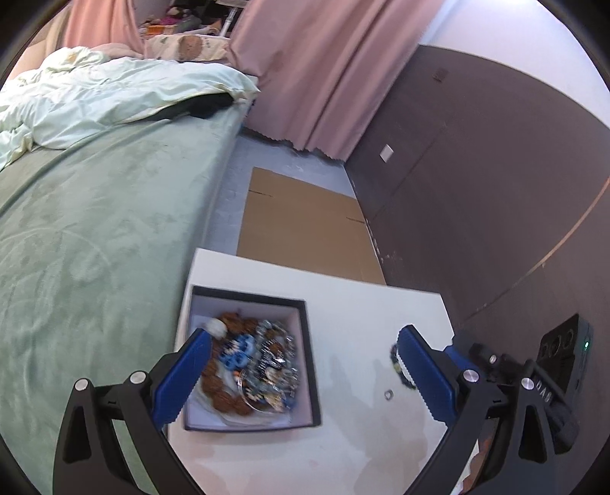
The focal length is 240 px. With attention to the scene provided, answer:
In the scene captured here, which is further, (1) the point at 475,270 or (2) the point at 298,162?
(2) the point at 298,162

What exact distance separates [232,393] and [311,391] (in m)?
0.07

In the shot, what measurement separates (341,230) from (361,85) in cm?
98.5

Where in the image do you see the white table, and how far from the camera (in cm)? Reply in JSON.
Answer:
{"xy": [374, 304], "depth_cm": 33.9}

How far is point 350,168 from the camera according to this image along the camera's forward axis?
164.1 cm

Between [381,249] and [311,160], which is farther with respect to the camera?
[311,160]

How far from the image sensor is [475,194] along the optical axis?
680 mm

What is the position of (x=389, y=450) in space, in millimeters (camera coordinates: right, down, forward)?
(104, 232, 202)

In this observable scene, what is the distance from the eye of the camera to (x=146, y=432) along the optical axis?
0.04m

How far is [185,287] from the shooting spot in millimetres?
238

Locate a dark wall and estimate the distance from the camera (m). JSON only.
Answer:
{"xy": [495, 190], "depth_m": 0.597}

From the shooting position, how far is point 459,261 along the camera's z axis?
726 mm

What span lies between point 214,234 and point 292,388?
794 millimetres

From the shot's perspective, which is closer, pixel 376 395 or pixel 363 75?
pixel 376 395

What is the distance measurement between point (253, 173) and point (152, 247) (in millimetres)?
1078

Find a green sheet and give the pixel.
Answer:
[96,235]

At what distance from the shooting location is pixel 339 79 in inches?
44.36

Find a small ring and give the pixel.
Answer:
[389,394]

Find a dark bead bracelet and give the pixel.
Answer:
[397,366]

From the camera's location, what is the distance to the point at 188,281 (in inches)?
9.51

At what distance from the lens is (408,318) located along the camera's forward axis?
350 mm

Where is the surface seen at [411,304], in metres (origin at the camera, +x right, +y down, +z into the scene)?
(0.186, 0.076, 0.374)
